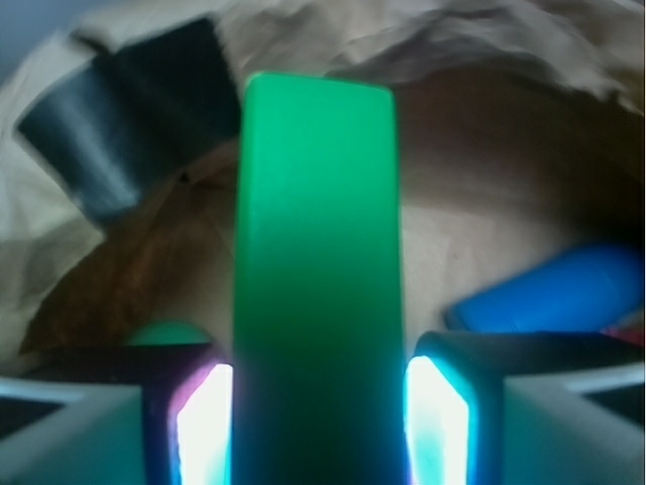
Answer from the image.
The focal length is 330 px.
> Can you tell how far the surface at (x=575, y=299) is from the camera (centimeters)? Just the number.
11.7
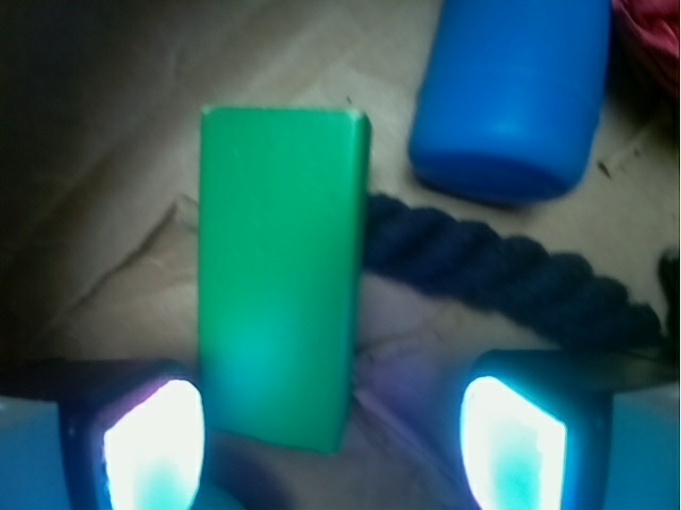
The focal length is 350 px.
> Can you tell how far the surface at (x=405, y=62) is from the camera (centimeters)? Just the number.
8.7
